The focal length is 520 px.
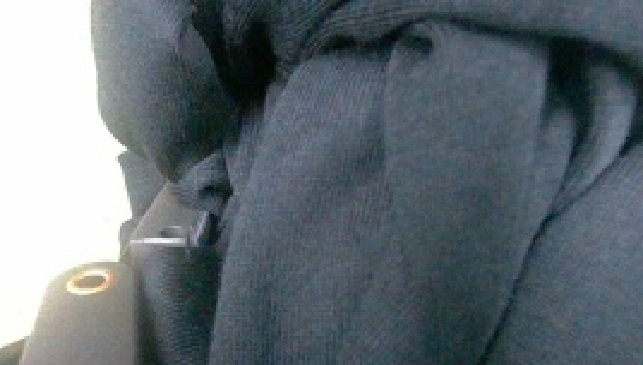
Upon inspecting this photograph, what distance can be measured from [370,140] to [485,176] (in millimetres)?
15

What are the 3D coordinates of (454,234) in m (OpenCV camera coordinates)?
(0.016, 0.006, 0.062)

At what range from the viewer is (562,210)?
0.222ft

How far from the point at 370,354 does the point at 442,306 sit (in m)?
0.011

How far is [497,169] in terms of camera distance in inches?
2.41

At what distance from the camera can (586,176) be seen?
0.067m

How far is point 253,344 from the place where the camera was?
0.218 ft

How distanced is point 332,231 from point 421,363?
2.0 cm

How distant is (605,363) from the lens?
0.200 feet

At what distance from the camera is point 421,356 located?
0.202ft

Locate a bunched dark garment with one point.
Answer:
(409, 222)

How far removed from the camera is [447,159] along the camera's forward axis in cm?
6.2

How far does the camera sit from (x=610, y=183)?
2.68 inches

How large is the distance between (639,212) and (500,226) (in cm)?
2.0

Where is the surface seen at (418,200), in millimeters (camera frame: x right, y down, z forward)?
(12, 2, 63)
